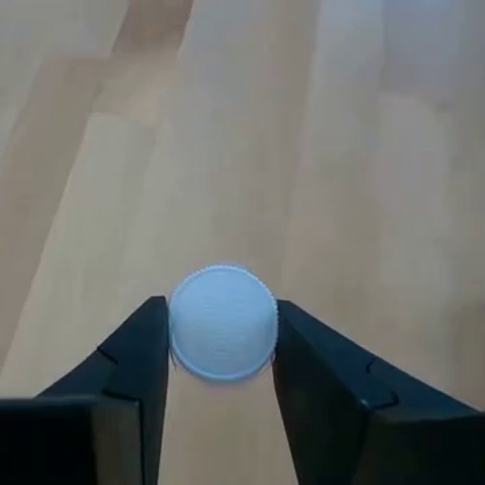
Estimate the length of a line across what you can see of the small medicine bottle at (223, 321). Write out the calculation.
Actual size ≈ 2.7 cm
Endpoints: (223, 266), (223, 381)
Size in pixels = 381 − 266 = 115 px
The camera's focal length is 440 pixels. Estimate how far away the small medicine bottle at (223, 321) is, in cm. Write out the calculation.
Depth = focal length × actual size ÷ size in pixels = 440 × 2.7 ÷ 115 = 10.3 cm
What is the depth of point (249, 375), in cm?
9.8
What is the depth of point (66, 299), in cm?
25.0
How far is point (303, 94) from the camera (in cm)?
29.8
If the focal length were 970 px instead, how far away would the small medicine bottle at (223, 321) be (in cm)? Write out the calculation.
Depth = focal length × actual size ÷ size in pixels = 970 × 2.7 ÷ 115 = 22.8 cm
